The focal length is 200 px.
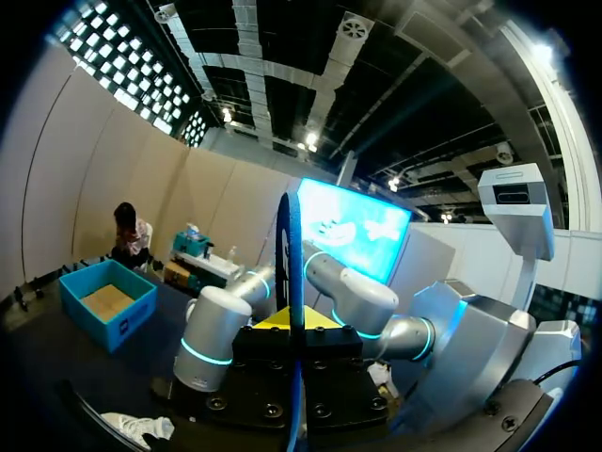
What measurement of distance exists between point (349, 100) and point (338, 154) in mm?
2628

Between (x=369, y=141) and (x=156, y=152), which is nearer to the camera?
(x=156, y=152)

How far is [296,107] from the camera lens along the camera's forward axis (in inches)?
194.06

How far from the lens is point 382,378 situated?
1.685 m

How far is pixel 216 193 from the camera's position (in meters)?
2.386

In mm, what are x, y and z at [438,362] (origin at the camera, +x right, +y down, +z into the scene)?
(331, 312, 306)

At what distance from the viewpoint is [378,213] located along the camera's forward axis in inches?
61.96

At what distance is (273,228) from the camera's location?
231.0cm

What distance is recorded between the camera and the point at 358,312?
337 millimetres

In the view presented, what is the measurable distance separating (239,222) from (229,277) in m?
0.787

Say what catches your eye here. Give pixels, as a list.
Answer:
- insole (293, 273)

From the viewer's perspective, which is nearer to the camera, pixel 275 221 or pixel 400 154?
pixel 275 221

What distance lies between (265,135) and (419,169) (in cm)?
549.0

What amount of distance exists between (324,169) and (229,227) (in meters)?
5.633

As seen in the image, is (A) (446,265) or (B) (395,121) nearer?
(A) (446,265)

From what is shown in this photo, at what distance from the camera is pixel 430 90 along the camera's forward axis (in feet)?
8.028

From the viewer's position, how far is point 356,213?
164.6 centimetres

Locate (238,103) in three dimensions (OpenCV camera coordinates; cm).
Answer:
(-200.6, -420.1, 536.2)
